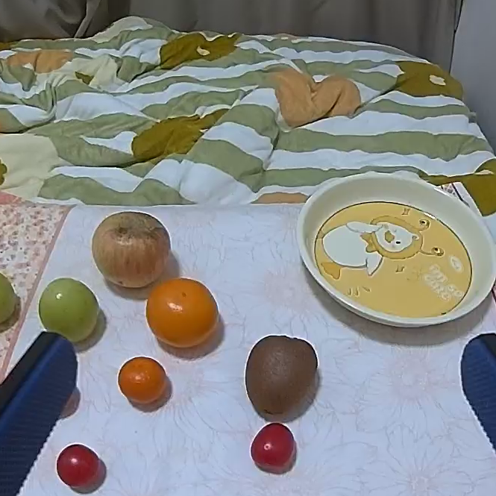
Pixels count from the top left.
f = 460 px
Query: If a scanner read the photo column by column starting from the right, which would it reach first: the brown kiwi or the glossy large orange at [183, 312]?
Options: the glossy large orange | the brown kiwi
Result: the brown kiwi
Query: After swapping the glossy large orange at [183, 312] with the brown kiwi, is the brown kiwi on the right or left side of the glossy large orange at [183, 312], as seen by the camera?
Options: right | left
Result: left
